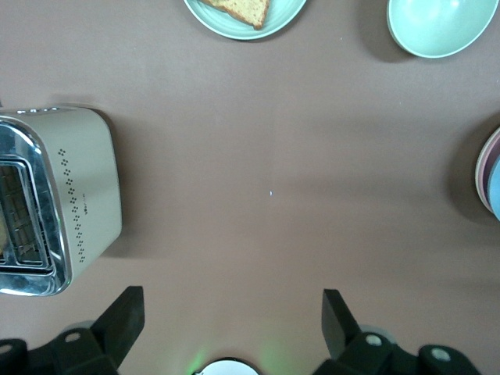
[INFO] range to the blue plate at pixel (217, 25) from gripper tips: 16.5 in
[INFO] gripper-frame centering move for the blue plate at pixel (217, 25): 1.7 in to the left and 11.1 in up
